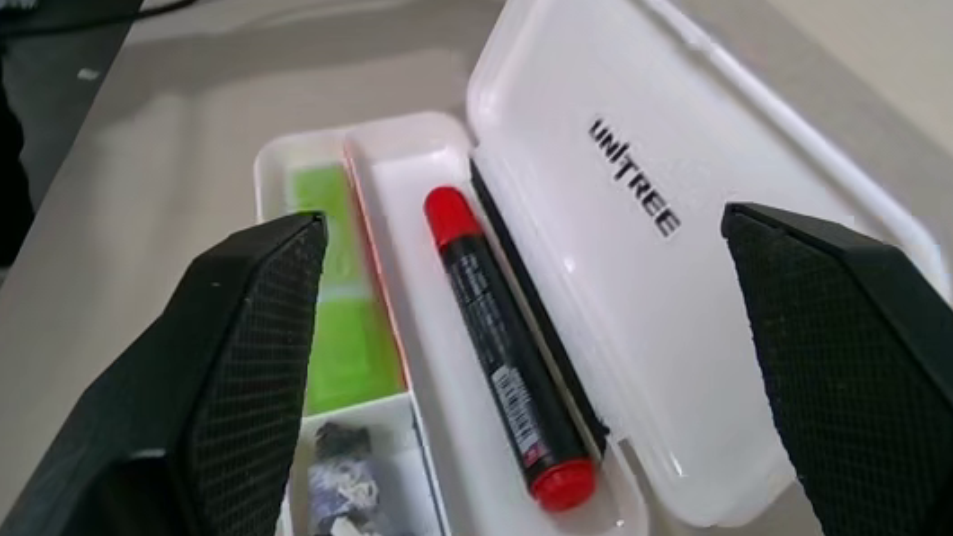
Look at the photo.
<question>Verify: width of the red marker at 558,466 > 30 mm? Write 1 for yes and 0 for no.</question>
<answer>0</answer>
